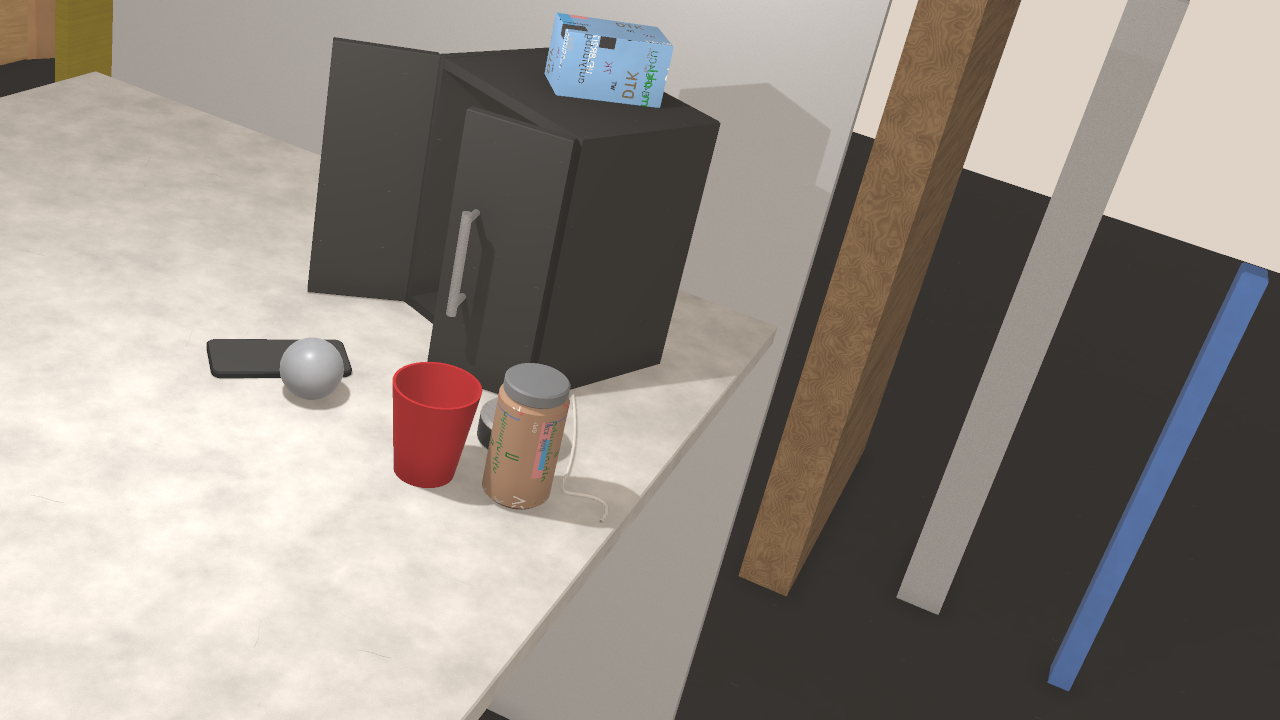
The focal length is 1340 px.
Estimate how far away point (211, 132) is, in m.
2.011
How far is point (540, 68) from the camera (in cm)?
156.4
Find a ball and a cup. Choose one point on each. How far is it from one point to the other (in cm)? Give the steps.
Ball: at (311, 368), depth ≈ 140.5 cm
Cup: at (430, 428), depth ≈ 130.5 cm
Difference across the image ≈ 15.1 cm
Depth difference = 140.5 - 130.5 = 10.0 cm
Straight-line distance = √(difference across the image² + depth difference²) = √(15.1² + 10.0²) = 18.1 cm
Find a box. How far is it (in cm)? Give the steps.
Location: (608, 60)
Edges: (548, 52), (668, 70)
Span in pixels = √((668 - 548)² + (70 - 52)²) = 121 px
True span ≈ 13.5 cm
Distance from the camera = focal length · true span / span in pixels = 1340 · 13.5 / 121 = 149.5 cm
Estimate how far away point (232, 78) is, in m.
2.091
